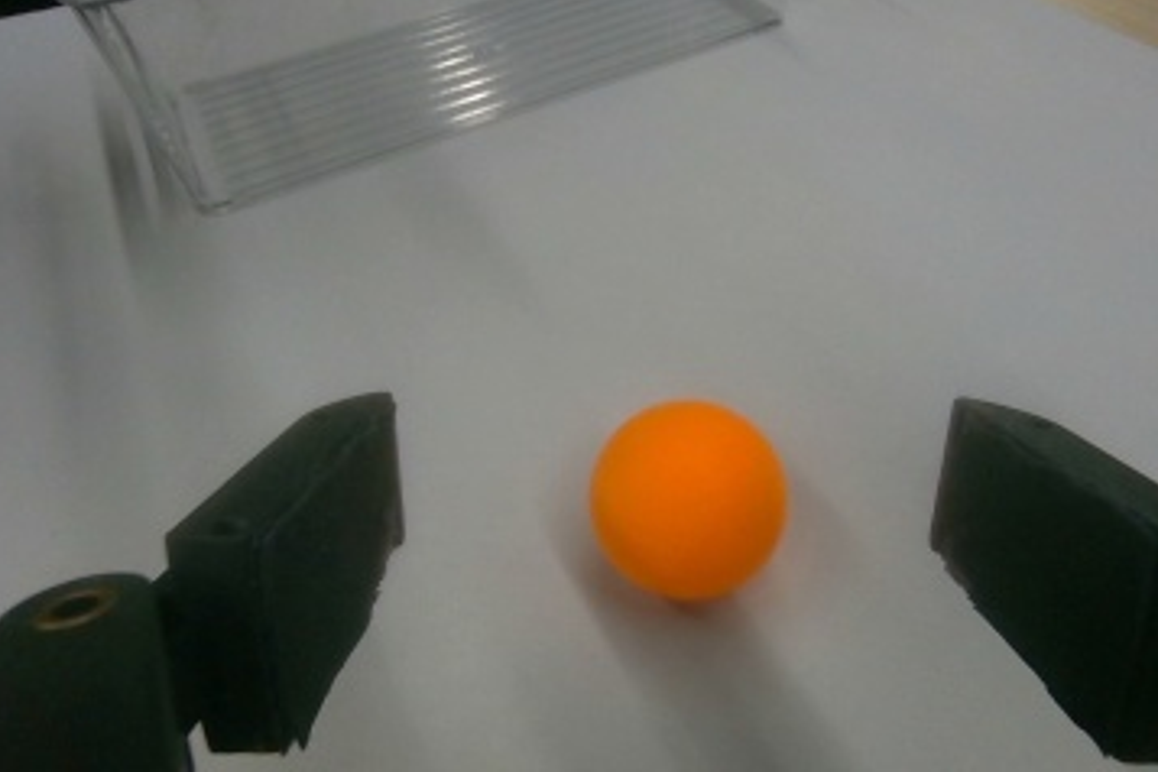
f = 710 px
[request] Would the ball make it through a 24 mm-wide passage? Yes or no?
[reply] no
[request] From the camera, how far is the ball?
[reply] about 130 mm
